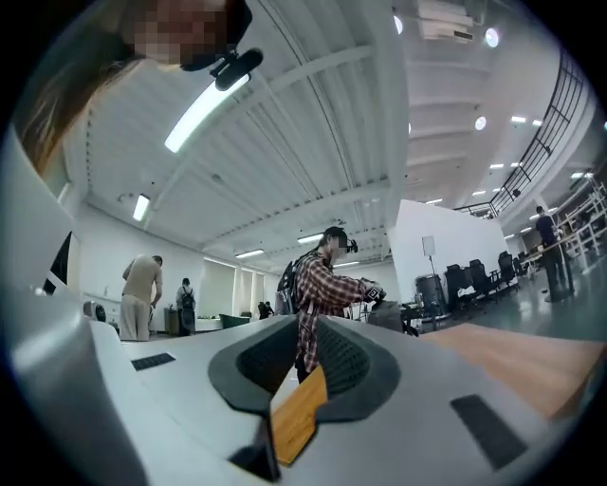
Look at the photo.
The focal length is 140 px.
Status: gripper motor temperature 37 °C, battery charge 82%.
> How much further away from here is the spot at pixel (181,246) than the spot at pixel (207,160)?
6.2 ft
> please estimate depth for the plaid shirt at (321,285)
2.3 ft
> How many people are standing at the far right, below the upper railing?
There is one person standing there.
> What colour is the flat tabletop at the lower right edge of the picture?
Light brown
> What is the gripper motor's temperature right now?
The gripper motor's temperature is 37 °C.
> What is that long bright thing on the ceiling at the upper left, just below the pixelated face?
A ceiling light
